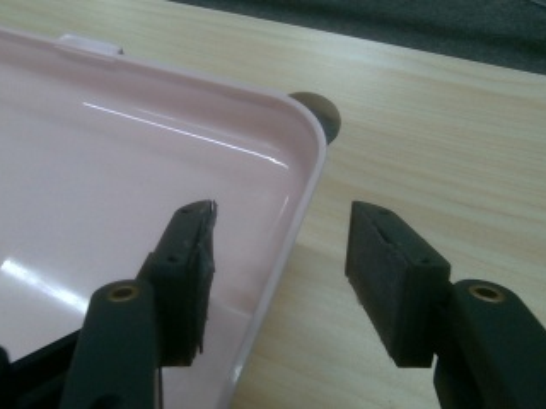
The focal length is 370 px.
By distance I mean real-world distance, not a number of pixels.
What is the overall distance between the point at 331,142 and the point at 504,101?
0.118 m

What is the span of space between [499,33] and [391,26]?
0.949 ft

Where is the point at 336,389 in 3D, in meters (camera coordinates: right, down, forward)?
(0.032, 0.094, 0.190)

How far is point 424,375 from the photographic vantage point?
0.629ft

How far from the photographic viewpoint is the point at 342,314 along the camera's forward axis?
205mm

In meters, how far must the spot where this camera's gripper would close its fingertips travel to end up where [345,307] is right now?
0.113

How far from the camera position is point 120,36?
0.970 ft

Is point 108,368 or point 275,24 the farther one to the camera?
point 275,24

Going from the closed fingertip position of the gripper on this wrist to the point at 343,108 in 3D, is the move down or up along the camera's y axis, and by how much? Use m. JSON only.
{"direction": "up", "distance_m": 0.073}

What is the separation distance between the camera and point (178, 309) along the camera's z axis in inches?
2.83

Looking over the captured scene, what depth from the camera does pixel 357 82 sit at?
0.269 m

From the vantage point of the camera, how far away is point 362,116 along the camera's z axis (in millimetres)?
257

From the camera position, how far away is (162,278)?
0.070 m

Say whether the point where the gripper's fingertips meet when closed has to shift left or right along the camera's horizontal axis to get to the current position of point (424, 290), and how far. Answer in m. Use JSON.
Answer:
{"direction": "right", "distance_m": 0.028}

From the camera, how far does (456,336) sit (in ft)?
0.214

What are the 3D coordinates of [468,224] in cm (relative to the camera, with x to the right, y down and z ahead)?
(11.3, 1.1, 22.4)

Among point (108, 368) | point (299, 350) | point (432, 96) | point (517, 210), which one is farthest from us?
point (432, 96)

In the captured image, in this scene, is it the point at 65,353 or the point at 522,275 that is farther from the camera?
the point at 522,275

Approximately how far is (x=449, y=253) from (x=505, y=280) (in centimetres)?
3.1

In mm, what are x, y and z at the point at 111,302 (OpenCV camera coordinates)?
(-28, 17, 62)

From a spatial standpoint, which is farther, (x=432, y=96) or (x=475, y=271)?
(x=432, y=96)

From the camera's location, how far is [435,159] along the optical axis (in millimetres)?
242

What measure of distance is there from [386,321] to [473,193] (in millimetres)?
183

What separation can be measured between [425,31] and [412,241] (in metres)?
1.212

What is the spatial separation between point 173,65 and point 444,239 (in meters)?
0.225

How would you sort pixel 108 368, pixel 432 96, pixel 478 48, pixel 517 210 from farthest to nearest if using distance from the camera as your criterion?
pixel 478 48, pixel 432 96, pixel 517 210, pixel 108 368

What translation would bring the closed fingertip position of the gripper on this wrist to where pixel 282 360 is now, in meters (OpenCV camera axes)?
(0.004, 0.076, 0.083)
